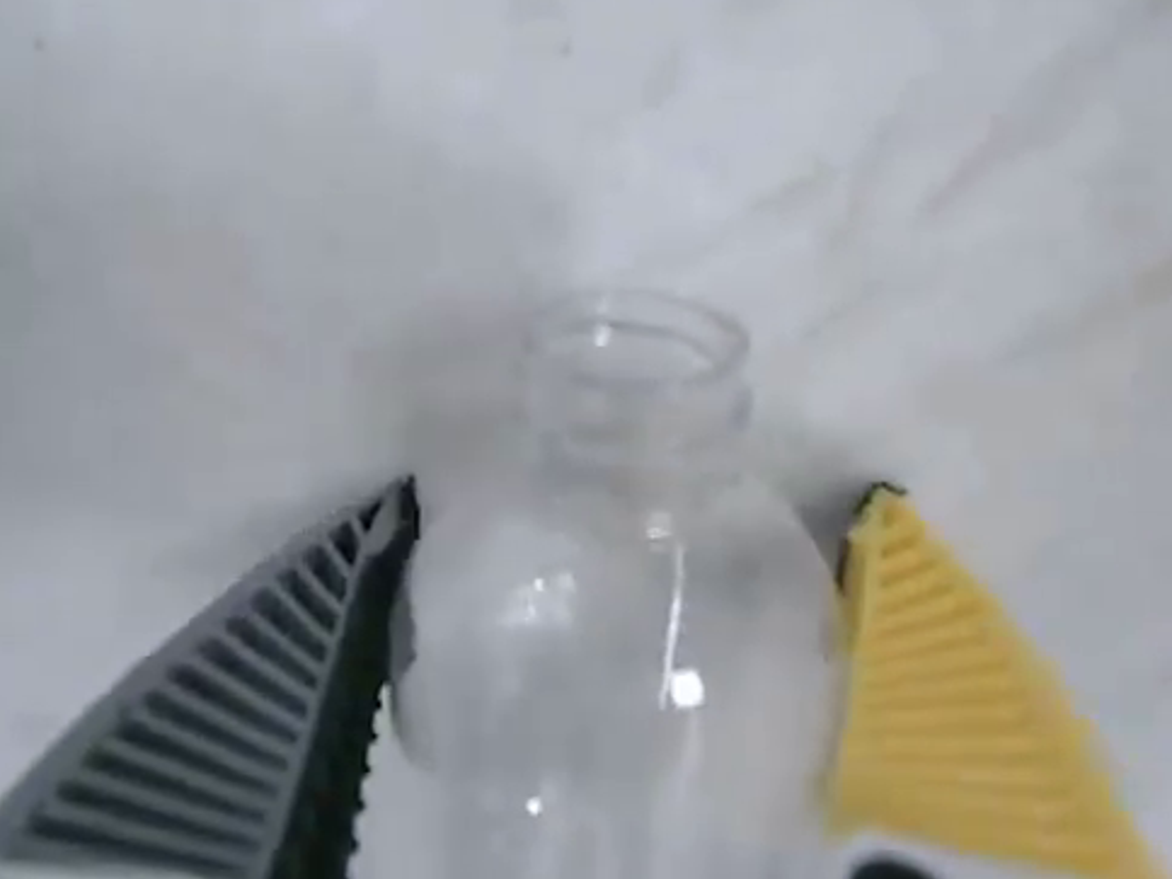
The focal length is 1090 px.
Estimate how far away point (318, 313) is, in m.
0.113
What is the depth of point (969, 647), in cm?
9.9
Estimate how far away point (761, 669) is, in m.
0.099
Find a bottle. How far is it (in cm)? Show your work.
Pixel: (613, 686)
Edge pixels: (405, 609), (829, 609)
Span in the image = 829 - 405 = 424 px
True span ≈ 4.1 cm
Depth = focal length · true span / span in the image = 1090 · 4.1 / 424 = 10.5 cm
